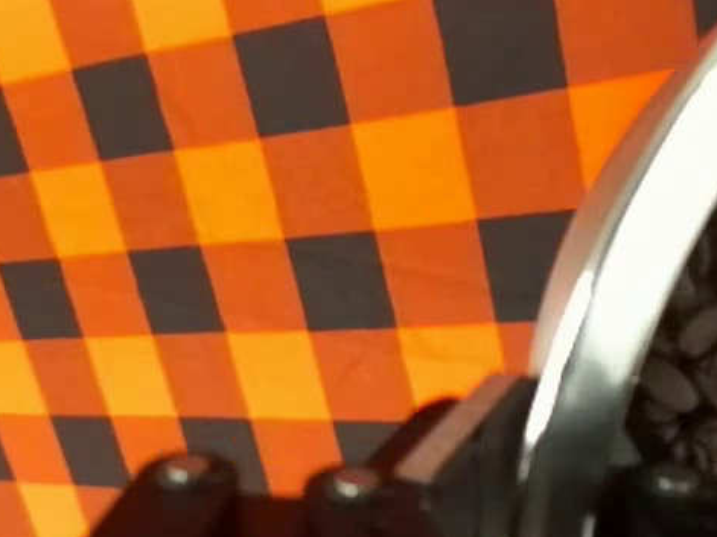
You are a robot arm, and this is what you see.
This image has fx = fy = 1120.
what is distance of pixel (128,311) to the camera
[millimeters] 500 mm
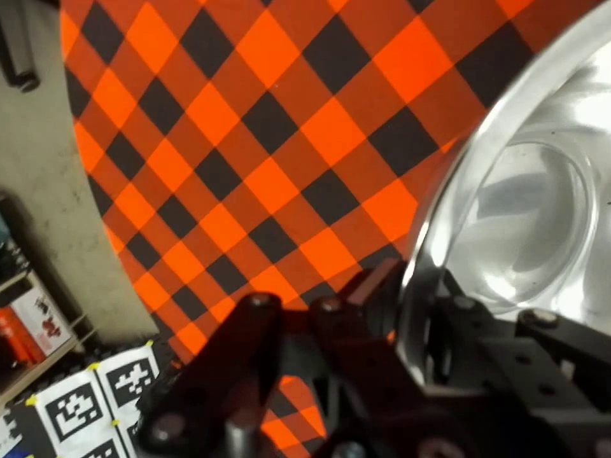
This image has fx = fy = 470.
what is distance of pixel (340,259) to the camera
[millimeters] 431 mm
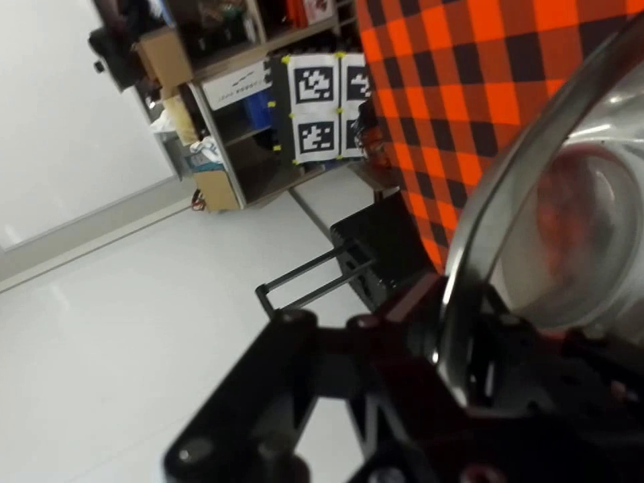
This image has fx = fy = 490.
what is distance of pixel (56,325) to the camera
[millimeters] 2468 mm
